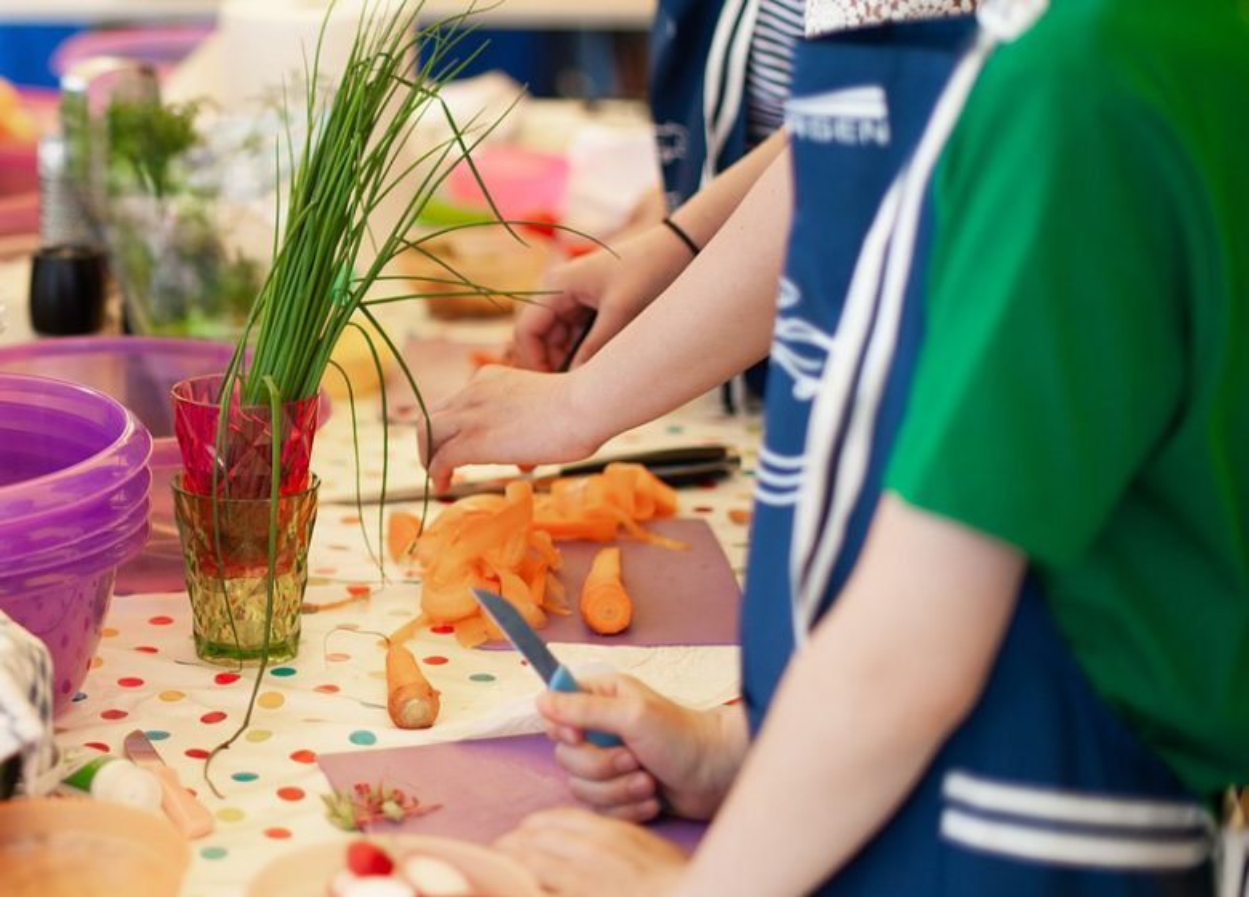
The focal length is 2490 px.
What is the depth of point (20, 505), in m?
1.27
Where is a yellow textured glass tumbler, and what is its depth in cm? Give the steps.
Pixel: (245, 572)
Opposite edges: (244, 498), (247, 663)
Size in pixels = sqrt((247 - 244)**2 + (663 - 498)**2) = 165 px
Actual size ~ 9.3 cm
Depth = focal length * actual size / size in pixels = 2490 * 9.3 / 165 = 140.3 cm
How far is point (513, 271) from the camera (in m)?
2.13
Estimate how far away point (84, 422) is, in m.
1.40
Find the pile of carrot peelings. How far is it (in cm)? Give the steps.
Pixel: (529, 545)
Opposite edges: (423, 593), (663, 484)
Size in pixels = sqrt((663 - 423)**2 + (593 - 484)**2) = 264 px
Actual size ~ 16.2 cm
Depth = focal length * actual size / size in pixels = 2490 * 16.2 / 264 = 152.8 cm
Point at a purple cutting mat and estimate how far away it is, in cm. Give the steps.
Pixel: (474, 787)
Opposite edges: (317, 761), (705, 825)
Size in pixels = sqrt((705 - 317)**2 + (825 - 761)**2) = 393 px
Actual size ~ 20.6 cm
Depth = focal length * actual size / size in pixels = 2490 * 20.6 / 393 = 130.5 cm
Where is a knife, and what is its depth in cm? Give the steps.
Pixel: (543, 478)
Opposite edges: (322, 503), (738, 458)
Size in pixels = sqrt((738 - 322)**2 + (503 - 458)**2) = 418 px
Actual size ~ 29.6 cm
Depth = focal length * actual size / size in pixels = 2490 * 29.6 / 418 = 176.3 cm
